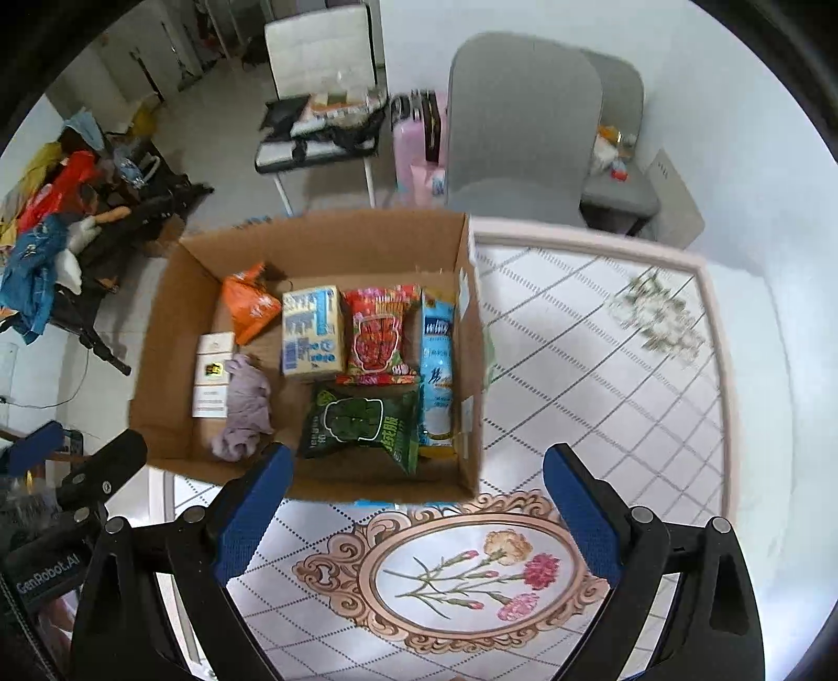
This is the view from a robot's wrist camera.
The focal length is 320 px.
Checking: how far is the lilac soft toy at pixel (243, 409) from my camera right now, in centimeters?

29.6 centimeters

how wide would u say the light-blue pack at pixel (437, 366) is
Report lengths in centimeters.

3.4 centimeters

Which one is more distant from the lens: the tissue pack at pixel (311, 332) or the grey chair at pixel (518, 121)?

The grey chair

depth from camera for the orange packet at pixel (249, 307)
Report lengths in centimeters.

32.5 centimeters

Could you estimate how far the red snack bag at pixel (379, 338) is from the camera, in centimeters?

32.9 centimeters

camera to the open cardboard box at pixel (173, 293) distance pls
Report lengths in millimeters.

299 millimeters

